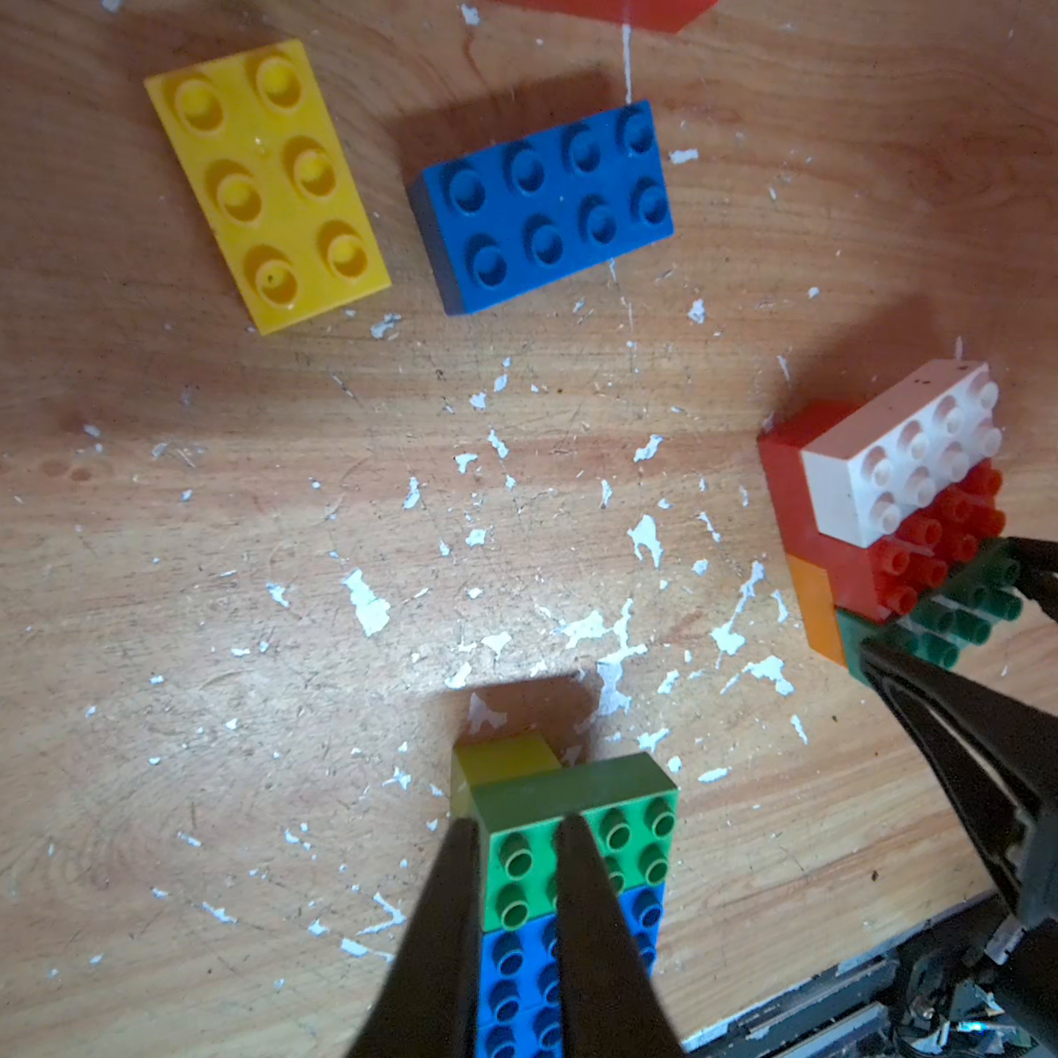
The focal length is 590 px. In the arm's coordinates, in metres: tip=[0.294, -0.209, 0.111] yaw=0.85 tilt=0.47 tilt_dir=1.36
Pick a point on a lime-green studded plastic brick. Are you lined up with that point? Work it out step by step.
Lime-green studded plastic brick: pixel (622, 791)
Spot straight below the gripper: (389, 620)
Gap right in the image ≈ 0.062 m
Gap up in the image ≈ -0.051 m
Image right, in the arm's axes = (cos(yaw), sin(yaw)) = (cos(0.85), sin(0.85)) = (0.660, 0.751)
Image up, in the arm's axes = (-sin(yaw), cos(yaw)) = (-0.751, 0.660)
Move = gap right × image right + gap up × image up = 0.062 × (0.660, 0.751) + (-0.051) × (-0.751, 0.660) = (0.079, 0.013) m
New position = tip + move = (0.294, -0.209) + (0.079, 0.013) = (0.373, -0.196) m
Length of the move = √(0.079² + 0.013²) = 0.080 m
Lined up (within 0.02 m)? 0.080 ≥ 0.02, so no
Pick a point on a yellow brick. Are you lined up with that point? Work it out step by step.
Yellow brick: pixel (240, 108)
Spot straight below the gripper: (389, 620)
Gap right in the image ≈ -0.028 m
Gap up in the image ≈ 0.118 m
Image right, in the arm's axes = (cos(yaw), sin(yaw)) = (cos(0.85), sin(0.85)) = (0.660, 0.751)
Image up, in the arm's axes = (-sin(yaw), cos(yaw)) = (-0.751, 0.660)
Move = gap right × image right + gap up × image up = -0.028 × (0.660, 0.751) + 0.118 × (-0.751, 0.660) = (-0.107, 0.057) m
New position = tip + move = (0.294, -0.209) + (-0.107, 0.057) = (0.187, -0.152) m
Length of the move = √((-0.107)² + 0.057²) = 0.121 m
Lined up (within 0.02 m)? 0.121 ≥ 0.02, so no
